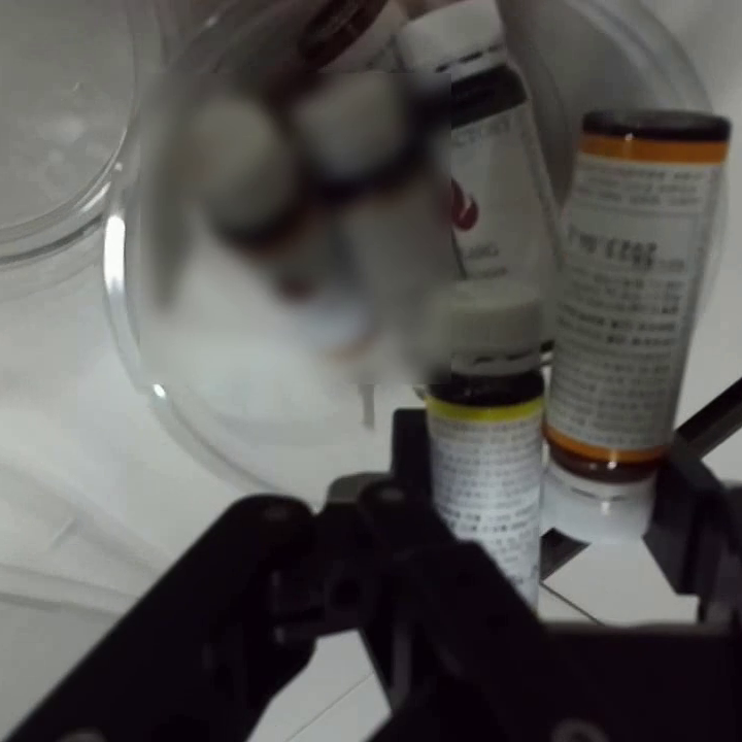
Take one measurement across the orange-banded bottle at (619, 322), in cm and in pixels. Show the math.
Actual span ≈ 2.6 cm
Opposite edges: (555, 310), (689, 335)
Span in the image = sqrt((689 - 555)^2 + (335 - 310)^2) = 136 px
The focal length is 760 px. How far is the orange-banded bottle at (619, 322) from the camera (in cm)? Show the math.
Distance from the camera = focal length * actual span / span in the image = 760 * 2.6 / 136 = 14.5 cm
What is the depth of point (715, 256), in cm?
23.3
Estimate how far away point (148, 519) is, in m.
0.255
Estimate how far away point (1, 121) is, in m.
0.182
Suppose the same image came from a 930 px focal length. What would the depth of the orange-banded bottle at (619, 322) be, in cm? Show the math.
Distance from the camera = focal length * actual span / span in the image = 930 * 2.6 / 136 = 17.8 cm
